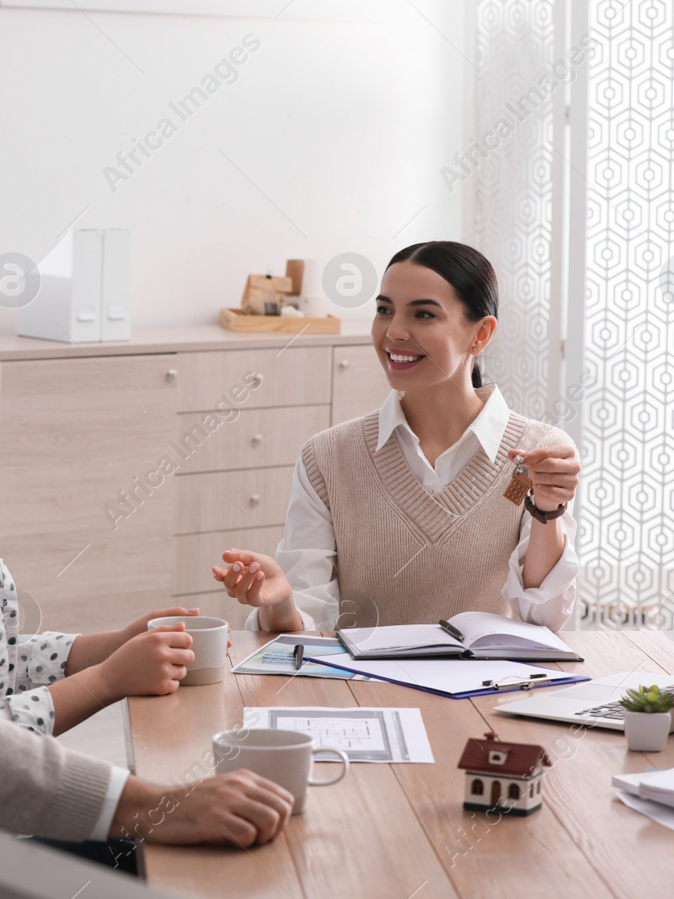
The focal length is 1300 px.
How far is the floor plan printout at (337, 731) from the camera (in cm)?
163.9
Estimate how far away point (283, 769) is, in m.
1.363
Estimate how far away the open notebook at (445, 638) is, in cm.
197.4
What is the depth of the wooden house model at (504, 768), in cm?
136.8
